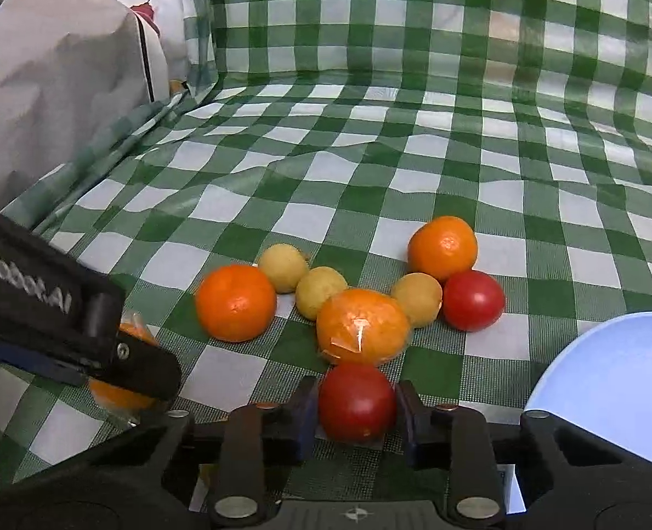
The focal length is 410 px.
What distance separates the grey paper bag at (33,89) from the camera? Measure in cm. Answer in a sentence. The grey paper bag at (33,89) sits about 25.4 cm away.
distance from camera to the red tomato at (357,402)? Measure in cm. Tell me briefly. Depth: 12.9 cm.
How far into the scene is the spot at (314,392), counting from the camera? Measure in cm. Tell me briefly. About 12.4 cm from the camera.
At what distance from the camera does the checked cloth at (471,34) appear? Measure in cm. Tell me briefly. Depth: 37.1 cm.
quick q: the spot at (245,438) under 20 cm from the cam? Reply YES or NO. YES
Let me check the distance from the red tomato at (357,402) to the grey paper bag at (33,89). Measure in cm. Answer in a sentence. My estimate is 34.4 cm.
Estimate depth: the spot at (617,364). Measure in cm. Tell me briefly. 15.2 cm.
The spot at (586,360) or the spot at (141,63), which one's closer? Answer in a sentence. The closer one is the spot at (586,360).
